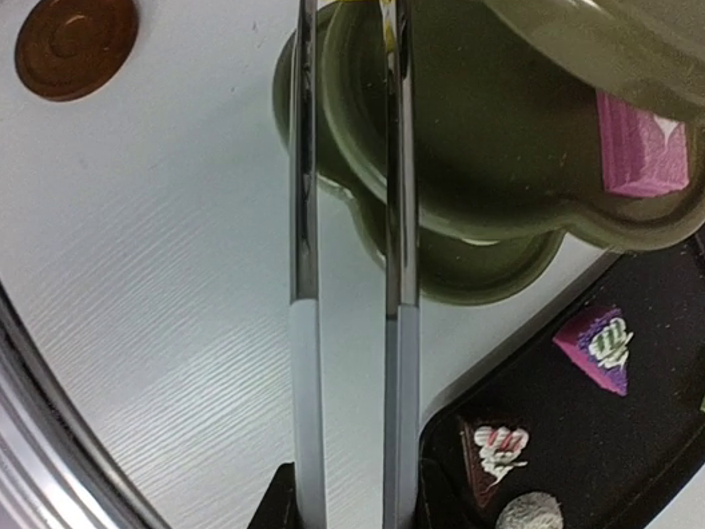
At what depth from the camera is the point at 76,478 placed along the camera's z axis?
0.280 meters

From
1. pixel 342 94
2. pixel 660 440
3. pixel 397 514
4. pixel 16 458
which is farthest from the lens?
pixel 660 440

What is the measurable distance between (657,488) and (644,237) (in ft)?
1.049

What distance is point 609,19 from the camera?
2.39 inches

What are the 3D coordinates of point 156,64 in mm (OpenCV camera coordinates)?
(-146, -147, 298)

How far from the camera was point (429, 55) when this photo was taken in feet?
0.605

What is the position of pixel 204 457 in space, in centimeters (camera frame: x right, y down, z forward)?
(-10.7, 14.0, 30.2)

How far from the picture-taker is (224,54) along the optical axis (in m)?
0.304

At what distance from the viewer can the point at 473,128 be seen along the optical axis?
18.6 centimetres

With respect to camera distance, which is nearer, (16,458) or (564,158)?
(564,158)

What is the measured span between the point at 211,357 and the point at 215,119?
166mm

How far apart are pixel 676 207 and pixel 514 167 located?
3.57 inches

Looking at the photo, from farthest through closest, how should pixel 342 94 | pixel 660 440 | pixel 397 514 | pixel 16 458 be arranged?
pixel 660 440, pixel 16 458, pixel 342 94, pixel 397 514

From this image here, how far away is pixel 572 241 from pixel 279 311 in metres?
0.228

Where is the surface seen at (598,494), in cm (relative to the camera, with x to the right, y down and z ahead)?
(21.9, 20.8, 33.6)

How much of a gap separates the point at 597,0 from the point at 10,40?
425mm

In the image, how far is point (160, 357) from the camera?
299 millimetres

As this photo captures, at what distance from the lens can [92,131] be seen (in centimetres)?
29.3

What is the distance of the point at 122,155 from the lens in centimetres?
29.6

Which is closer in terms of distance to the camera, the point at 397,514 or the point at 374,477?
the point at 397,514

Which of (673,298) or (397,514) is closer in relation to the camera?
(397,514)

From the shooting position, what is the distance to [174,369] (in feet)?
0.983

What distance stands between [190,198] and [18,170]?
0.150 m
